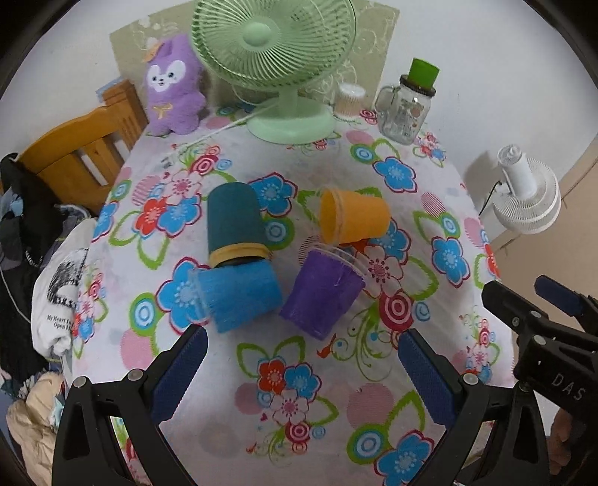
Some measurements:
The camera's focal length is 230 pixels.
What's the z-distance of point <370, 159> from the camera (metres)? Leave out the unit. 0.369
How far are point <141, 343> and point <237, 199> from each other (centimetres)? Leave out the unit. 21.7
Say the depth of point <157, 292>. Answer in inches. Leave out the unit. 9.9
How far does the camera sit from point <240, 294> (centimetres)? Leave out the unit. 20.1
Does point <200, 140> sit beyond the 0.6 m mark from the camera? no
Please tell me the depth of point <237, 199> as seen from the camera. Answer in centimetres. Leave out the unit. 25.0
